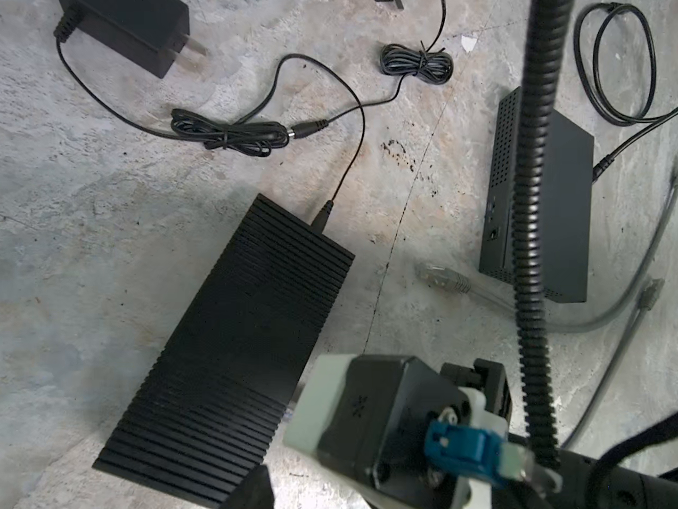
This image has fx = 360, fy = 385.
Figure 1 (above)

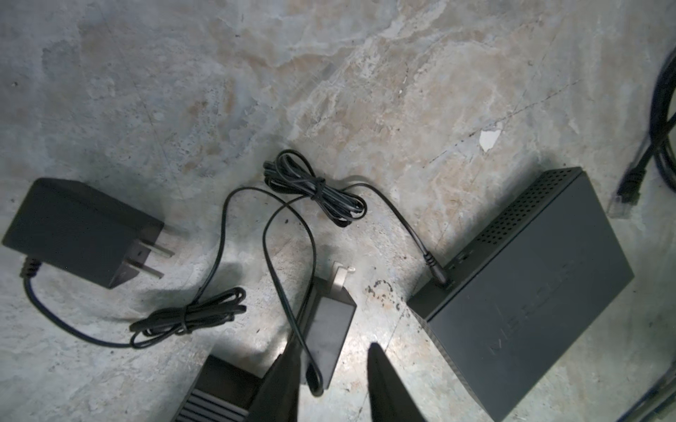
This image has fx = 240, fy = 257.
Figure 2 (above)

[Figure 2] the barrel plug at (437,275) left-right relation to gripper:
right
